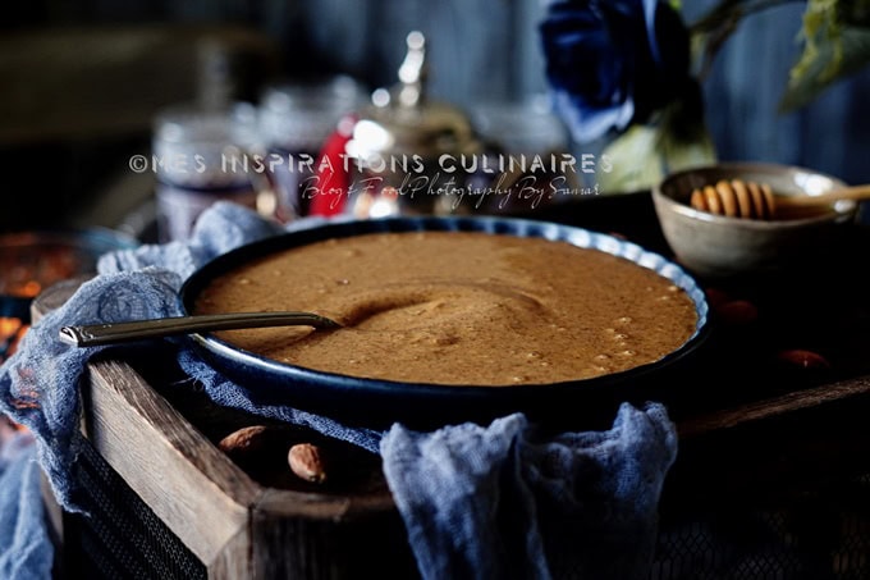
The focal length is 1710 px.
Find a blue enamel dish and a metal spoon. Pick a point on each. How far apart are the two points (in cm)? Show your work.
Blue enamel dish: at (434, 397), depth ~ 78.1 cm
Metal spoon: at (187, 325), depth ~ 83.9 cm
Offset in the image plane ~ 12.5 cm
Depth offset = 83.9 - 78.1 = 5.8 cm
Straight-line distance = sqrt(offset in the image plane**2 + depth offset**2) = sqrt(12.5**2 + 5.8**2) = 13.8 cm
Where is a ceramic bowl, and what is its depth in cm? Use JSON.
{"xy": [747, 234], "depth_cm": 100.7}
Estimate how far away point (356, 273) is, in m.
0.969
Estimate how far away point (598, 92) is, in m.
1.223
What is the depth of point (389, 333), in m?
0.868
